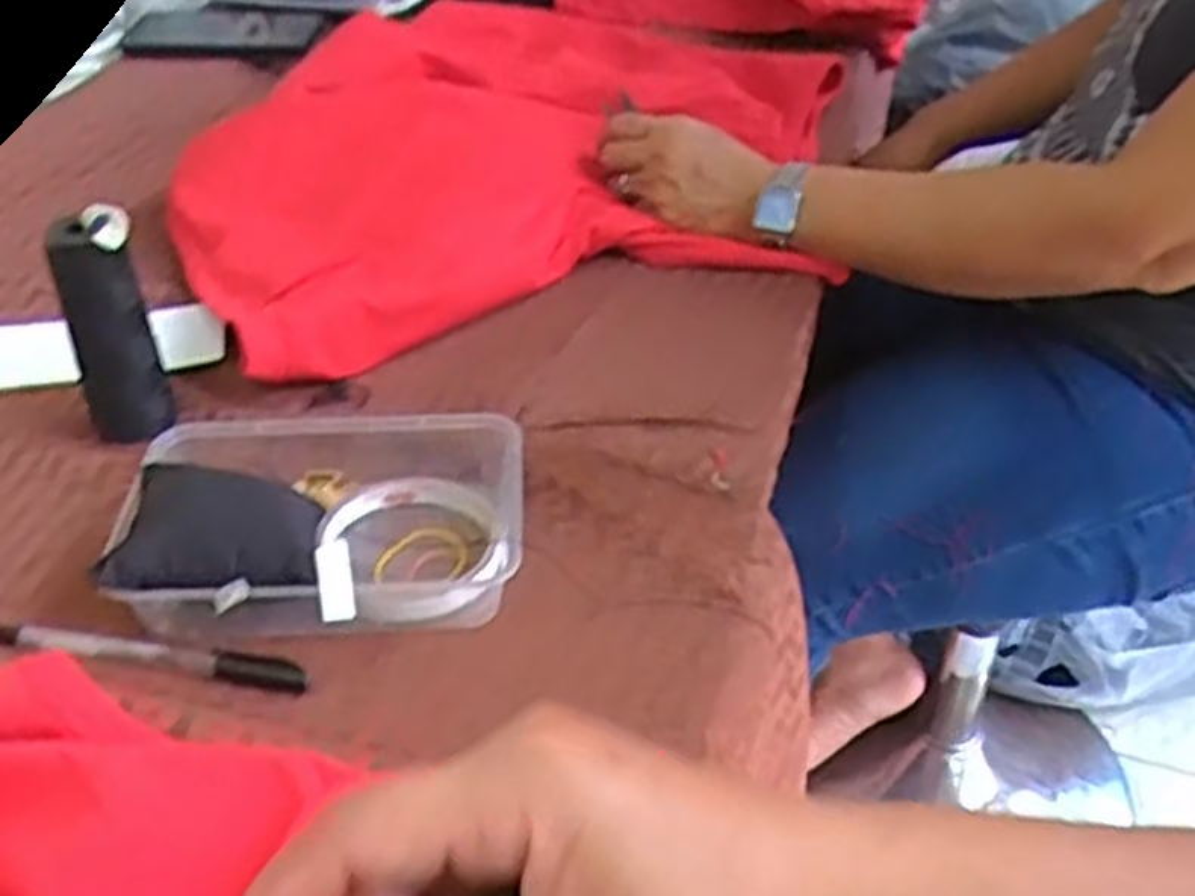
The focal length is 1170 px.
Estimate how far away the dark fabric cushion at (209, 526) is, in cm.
49.9
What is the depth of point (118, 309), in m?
0.561
